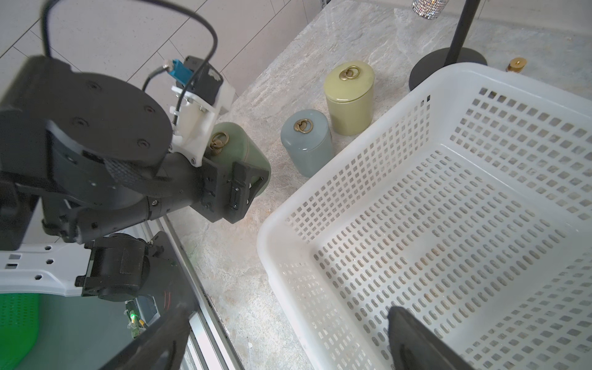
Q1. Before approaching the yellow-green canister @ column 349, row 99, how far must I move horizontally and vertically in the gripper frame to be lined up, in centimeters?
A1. 9.3 cm to the right; 6.6 cm up

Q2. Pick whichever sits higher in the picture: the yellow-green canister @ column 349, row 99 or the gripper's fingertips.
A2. The yellow-green canister @ column 349, row 99

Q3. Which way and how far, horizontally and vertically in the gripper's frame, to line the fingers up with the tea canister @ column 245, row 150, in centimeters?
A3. 5.2 cm to the left; 2.0 cm up

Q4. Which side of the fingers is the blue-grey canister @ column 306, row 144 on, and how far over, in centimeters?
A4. 2.5 cm to the right

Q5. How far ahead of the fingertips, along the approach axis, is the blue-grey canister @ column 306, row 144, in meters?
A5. 0.253 m

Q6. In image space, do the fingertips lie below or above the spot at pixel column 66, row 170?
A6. Below

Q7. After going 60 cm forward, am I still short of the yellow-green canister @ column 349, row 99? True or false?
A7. False

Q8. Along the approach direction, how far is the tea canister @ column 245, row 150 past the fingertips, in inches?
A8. 7.0 in

